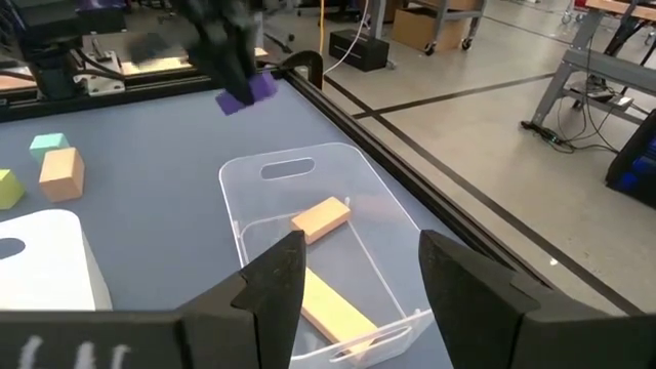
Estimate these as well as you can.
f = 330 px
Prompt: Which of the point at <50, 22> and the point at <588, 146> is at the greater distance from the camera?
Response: The point at <588, 146>

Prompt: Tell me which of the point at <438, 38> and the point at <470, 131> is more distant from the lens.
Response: The point at <438, 38>

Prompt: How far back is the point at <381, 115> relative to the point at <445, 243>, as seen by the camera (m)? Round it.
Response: Roughly 2.2 m

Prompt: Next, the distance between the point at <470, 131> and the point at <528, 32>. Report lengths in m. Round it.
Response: Roughly 3.1 m

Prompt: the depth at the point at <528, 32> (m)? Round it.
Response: Roughly 4.3 m

